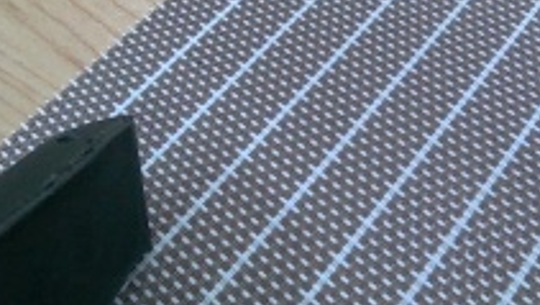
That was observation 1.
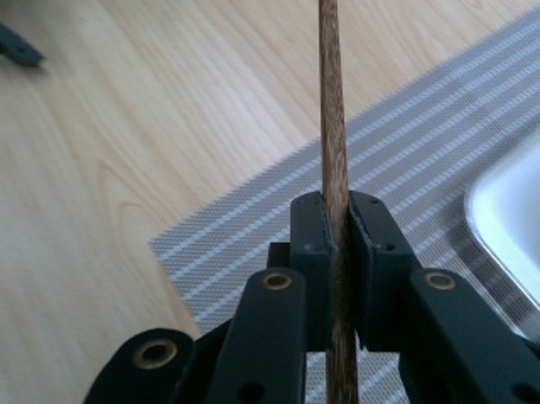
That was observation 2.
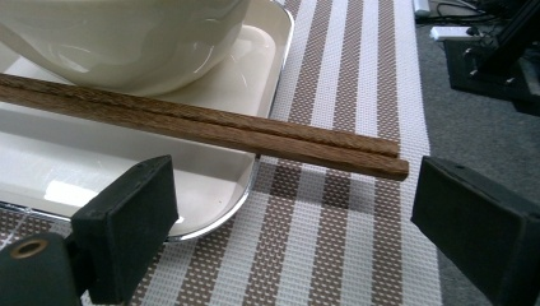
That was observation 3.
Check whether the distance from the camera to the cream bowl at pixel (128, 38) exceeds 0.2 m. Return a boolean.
False
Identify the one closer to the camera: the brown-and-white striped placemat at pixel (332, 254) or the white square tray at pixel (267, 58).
The brown-and-white striped placemat.
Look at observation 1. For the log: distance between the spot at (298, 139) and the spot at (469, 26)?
Approximately 0.042 m.
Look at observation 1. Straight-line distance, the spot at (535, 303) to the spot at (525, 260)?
Approximately 0.007 m.
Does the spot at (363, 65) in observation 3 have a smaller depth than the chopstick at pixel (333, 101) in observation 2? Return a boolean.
False
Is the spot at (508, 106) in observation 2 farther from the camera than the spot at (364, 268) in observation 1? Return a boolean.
True
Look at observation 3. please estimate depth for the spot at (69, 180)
Approximately 0.115 m.
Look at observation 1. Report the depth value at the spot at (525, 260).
Approximately 0.089 m.
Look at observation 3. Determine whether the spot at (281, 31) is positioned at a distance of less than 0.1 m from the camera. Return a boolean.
False
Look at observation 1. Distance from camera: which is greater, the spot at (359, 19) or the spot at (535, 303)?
The spot at (359, 19).
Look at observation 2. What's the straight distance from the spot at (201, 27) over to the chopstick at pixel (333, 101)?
Approximately 0.171 m.
